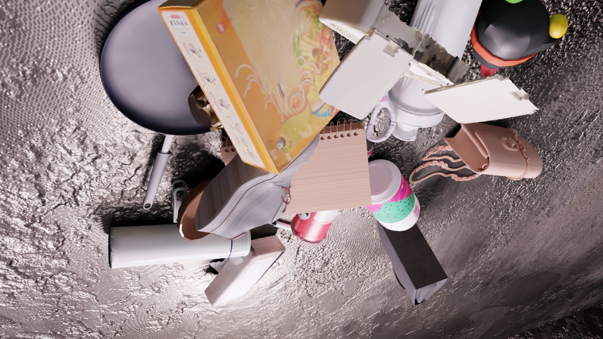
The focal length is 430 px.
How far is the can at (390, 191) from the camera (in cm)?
82.0
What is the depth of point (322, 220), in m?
0.713
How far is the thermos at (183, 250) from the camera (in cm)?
73.5
